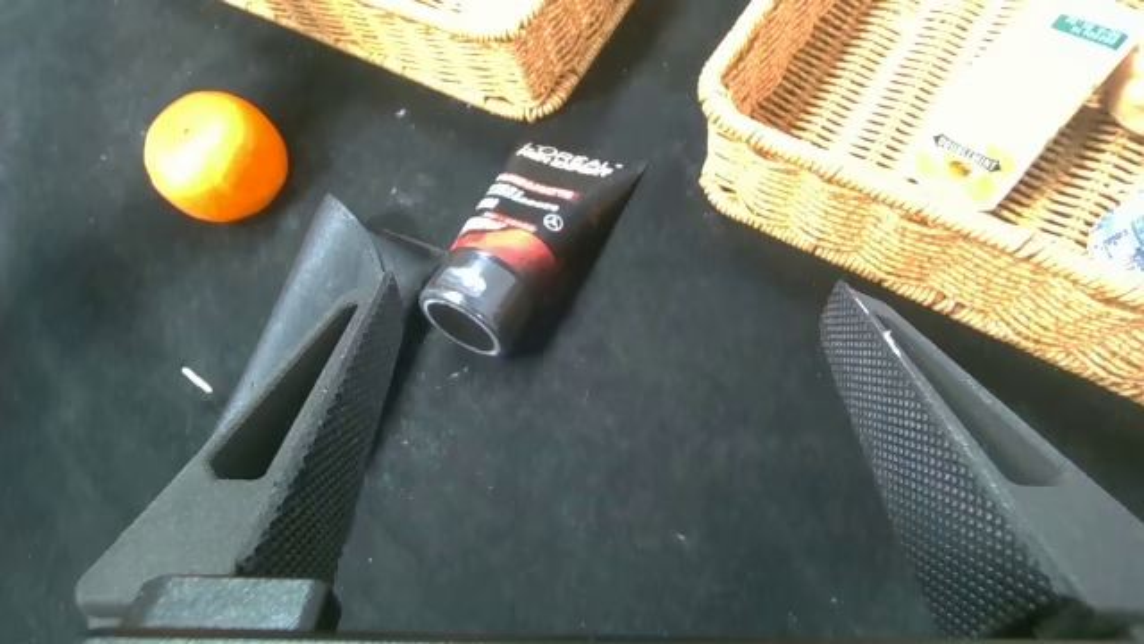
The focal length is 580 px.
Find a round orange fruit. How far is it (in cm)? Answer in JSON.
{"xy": [217, 163], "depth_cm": 32.4}
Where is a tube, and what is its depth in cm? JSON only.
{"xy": [555, 199], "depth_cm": 28.7}
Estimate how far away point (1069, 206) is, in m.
0.25
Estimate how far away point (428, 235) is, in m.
0.33
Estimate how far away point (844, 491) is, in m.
0.24
